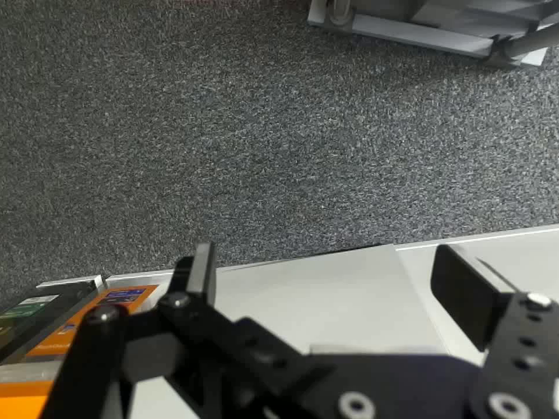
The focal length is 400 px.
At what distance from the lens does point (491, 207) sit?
1.231 m

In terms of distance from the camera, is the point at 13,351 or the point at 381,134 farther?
the point at 381,134

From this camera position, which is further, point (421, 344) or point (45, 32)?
point (45, 32)

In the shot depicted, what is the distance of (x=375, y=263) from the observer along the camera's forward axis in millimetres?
1133

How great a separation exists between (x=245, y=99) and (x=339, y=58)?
30.1cm

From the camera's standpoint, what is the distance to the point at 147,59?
1.234 meters

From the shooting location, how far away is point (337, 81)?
1.193 metres

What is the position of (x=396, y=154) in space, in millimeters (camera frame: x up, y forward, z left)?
(164, 1224, -346)

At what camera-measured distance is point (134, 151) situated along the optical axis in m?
1.313

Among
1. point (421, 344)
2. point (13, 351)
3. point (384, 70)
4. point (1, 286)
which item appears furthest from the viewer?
point (1, 286)

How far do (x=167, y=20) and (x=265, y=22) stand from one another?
0.993 ft

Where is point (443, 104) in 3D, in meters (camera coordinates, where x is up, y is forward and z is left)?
(0.299, 1.180, -0.464)

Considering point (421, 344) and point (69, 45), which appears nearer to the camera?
point (421, 344)

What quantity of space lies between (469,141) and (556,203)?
11.97 inches

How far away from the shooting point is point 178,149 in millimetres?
1292

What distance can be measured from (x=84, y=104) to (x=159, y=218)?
0.462 meters

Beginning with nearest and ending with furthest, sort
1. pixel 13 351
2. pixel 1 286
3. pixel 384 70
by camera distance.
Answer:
pixel 13 351, pixel 384 70, pixel 1 286

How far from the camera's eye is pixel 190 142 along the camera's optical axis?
1282 millimetres

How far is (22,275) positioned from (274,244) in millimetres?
1009

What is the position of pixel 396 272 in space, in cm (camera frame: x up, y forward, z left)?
(-16.2, 105.3, -29.8)

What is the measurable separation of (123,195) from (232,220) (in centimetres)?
39.8

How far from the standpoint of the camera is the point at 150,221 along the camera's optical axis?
1367 millimetres

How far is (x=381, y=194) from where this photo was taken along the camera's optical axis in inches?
49.42
